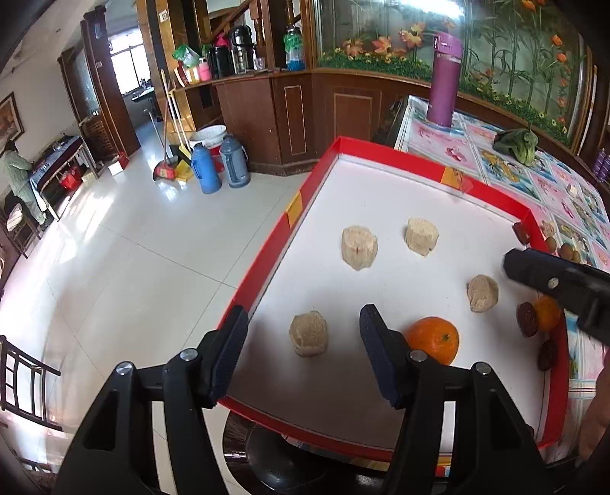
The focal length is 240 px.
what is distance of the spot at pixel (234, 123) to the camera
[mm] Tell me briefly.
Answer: That's 1369 mm.
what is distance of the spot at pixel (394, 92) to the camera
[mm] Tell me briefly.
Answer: That's 994 mm.
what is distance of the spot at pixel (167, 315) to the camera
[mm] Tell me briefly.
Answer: That's 963 mm.
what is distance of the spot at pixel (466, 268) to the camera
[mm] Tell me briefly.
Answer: That's 163 mm.
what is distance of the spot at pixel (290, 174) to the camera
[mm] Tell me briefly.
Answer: That's 1591 mm.
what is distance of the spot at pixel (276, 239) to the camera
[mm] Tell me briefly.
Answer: That's 156 mm.
